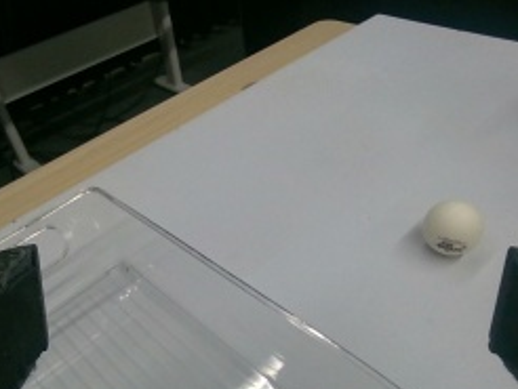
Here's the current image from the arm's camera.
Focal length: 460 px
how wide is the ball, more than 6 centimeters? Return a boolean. false
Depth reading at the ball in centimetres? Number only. 31.1
